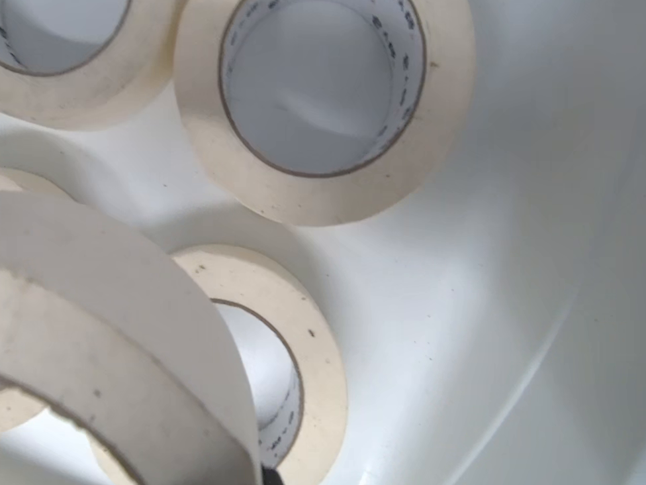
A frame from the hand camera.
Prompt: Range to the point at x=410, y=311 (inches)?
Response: 9.2

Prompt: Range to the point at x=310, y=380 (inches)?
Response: 7.6

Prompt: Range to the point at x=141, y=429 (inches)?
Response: 2.5

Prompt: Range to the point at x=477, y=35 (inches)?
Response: 9.0

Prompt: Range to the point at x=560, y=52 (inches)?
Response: 9.2

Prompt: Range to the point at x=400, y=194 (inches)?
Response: 7.6

